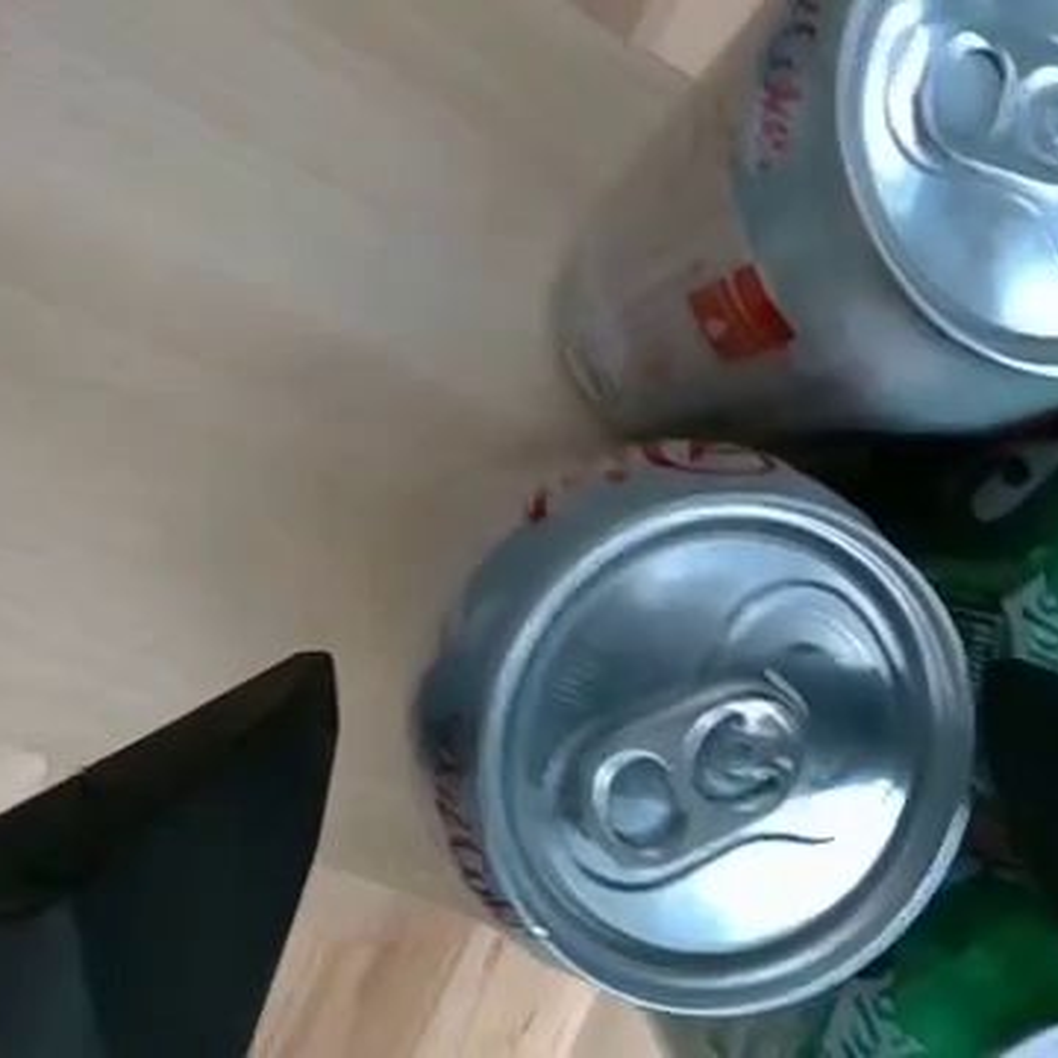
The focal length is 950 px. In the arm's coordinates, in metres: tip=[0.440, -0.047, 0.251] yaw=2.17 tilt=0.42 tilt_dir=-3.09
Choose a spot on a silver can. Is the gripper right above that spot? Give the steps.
Silver can: pixel (697, 706)
Where the gripper would land: (686, 691)
Gap right in the image ≈ -0.003 m
Gap up in the image ≈ 0.001 m
Image right, in the arm's axes = (cos(yaw), sin(yaw)) = (cos(2.17), sin(2.17)) = (-0.564, 0.826)
Image up, in the arm's axes = (-sin(yaw), cos(yaw)) = (-0.826, -0.564)
Move = gap right · image right + gap up · image up = -0.003 · (-0.564, 0.826) + 0.001 · (-0.826, -0.564) = (0.001, -0.003) m
Goal = tip + move = (0.440, -0.047) + (0.001, -0.003) = (0.441, -0.050) m
Length of the move = √(0.001² + (-0.003)²) = 0.003 m
Lined up (within 0.02 m)? 0.003 < 0.02, so yes
